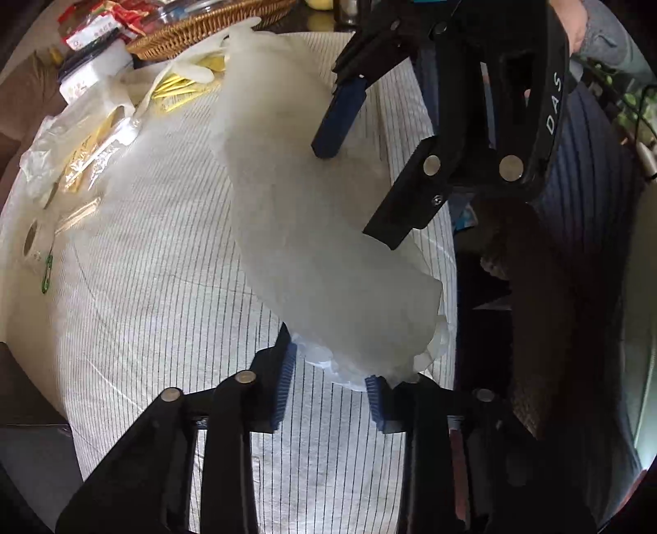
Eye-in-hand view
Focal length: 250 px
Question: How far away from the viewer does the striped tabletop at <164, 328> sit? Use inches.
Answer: about 5.1 inches

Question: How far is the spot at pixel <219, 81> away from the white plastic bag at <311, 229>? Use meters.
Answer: about 0.223 meters

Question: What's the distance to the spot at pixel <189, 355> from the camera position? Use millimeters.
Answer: about 125 millimeters

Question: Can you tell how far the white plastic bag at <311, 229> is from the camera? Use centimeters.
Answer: about 14.0 centimeters

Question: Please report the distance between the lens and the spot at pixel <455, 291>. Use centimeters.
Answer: about 13.3 centimeters

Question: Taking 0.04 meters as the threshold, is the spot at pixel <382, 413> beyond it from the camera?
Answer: yes

